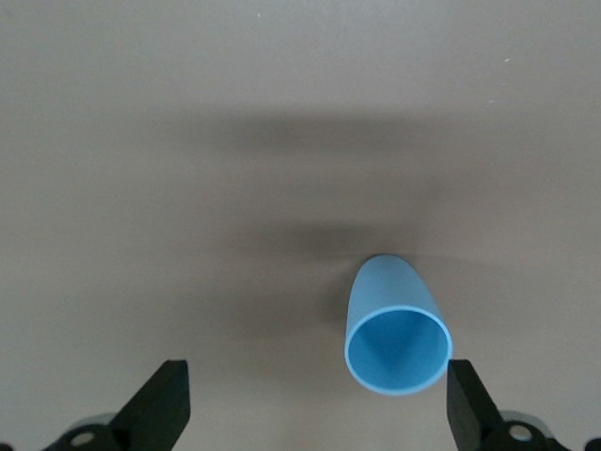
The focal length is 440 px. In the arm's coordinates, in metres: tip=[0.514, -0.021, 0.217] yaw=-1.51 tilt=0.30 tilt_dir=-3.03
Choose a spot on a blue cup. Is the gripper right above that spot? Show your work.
Blue cup: pixel (397, 328)
Going straight down, the gripper lands at: (328, 178)
Offset right in the image ≈ 0.057 m
Offset up in the image ≈ -0.135 m
Image right, in the arm's axes = (cos(yaw), sin(yaw)) = (cos(-1.51), sin(-1.51)) = (0.061, -0.998)
Image up, in the arm's axes = (-sin(yaw), cos(yaw)) = (0.998, 0.061)
Move = offset right * image right + offset up * image up = 0.057 * (0.061, -0.998) + (-0.135) * (0.998, 0.061) = (-0.131, -0.065) m
New position = tip + move = (0.514, -0.021) + (-0.131, -0.065) = (0.383, -0.086) m
Length of the move = sqrt((-0.131)^2 + (-0.065)^2) = 0.146 m
Lined up (within 0.02 m)? 0.146 >= 0.02, so no
